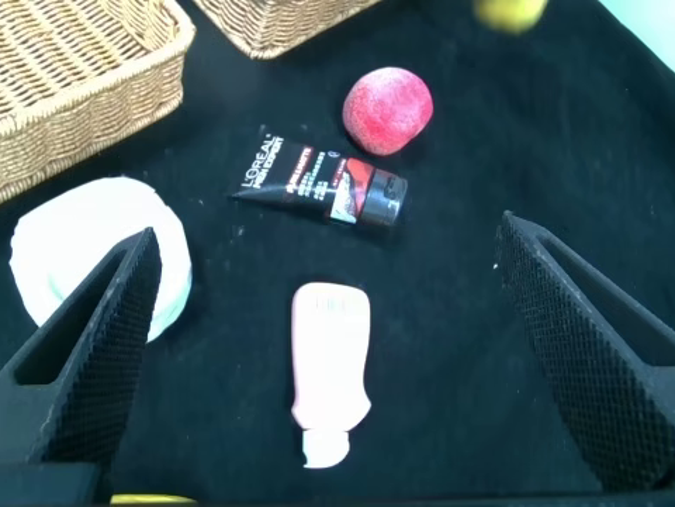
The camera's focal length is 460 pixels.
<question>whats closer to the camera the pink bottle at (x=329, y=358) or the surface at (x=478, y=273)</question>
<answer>pink bottle at (x=329, y=358)</answer>
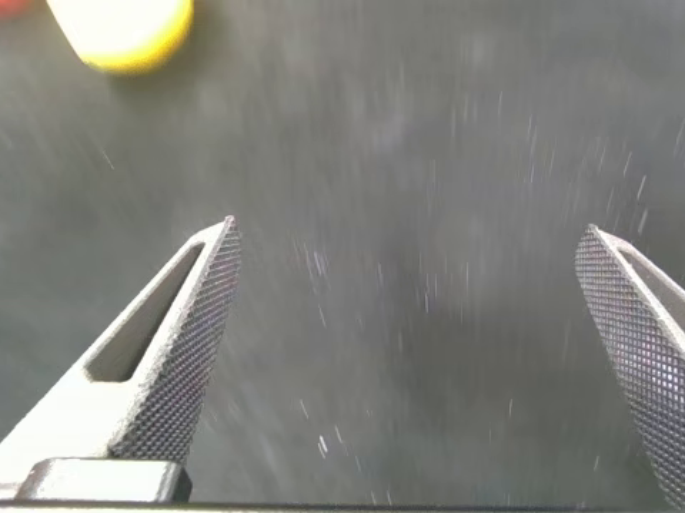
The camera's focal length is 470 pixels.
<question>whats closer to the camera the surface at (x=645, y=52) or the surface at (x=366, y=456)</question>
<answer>surface at (x=366, y=456)</answer>
